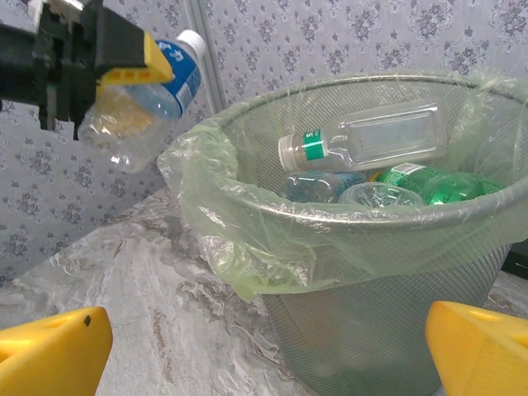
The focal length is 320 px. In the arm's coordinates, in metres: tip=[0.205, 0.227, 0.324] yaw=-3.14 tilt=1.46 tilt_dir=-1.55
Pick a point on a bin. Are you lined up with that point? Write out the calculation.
Bin: at (349, 280)
Going straight down, the gripper lands: below the picture
Error right in the picture ≈ 0.038 m
Error up in the picture ≈ 0.077 m
Picture right, in the arm's axes = (cos(yaw), sin(yaw)) = (cos(-3.14), sin(-3.14)) = (-1.000, -0.002)
Picture up, in the arm's axes = (-sin(yaw), cos(yaw)) = (0.002, -1.000)
Move = error right × picture right + error up × picture up = 0.038 × (-1.000, -0.002) + 0.077 × (0.002, -1.000) = (-0.038, -0.077) m
Target = tip + move = (0.205, 0.227) + (-0.038, -0.077) = (0.167, 0.150) m
Length of the move = √((-0.038)² + (-0.077)²) = 0.086 m
Lined up (within 0.02 m)? 0.086 ≥ 0.02, so no
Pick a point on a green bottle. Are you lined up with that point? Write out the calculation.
Green bottle: at (439, 187)
Going straight down, the gripper lands: below the picture
Error right in the picture ≈ 0.117 m
Error up in the picture ≈ 0.140 m
Picture right, in the arm's axes = (cos(yaw), sin(yaw)) = (cos(-3.14), sin(-3.14)) = (-1.000, -0.002)
Picture up, in the arm's axes = (-sin(yaw), cos(yaw)) = (0.002, -1.000)
Move = error right × picture right + error up × picture up = 0.117 × (-1.000, -0.002) + 0.140 × (0.002, -1.000) = (-0.117, -0.140) m
Target = tip + move = (0.205, 0.227) + (-0.117, -0.140) = (0.088, 0.087) m
Length of the move = √((-0.117)² + (-0.140)²) = 0.182 m
Lined up (within 0.02 m)? 0.182 ≥ 0.02, so no
